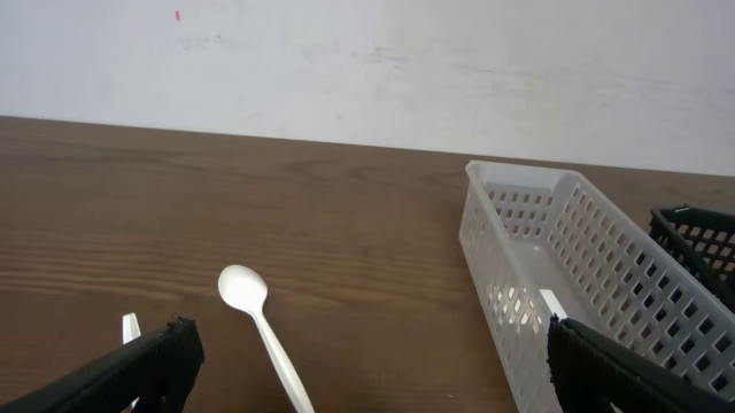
Suppose the image is cut down the middle and the two halves trade places. Would the spoon at column 244, row 288 then sit in the left-hand half?

no

Would tapping the black basket at column 690, row 225 from the left move it closer to the middle of the image?

no

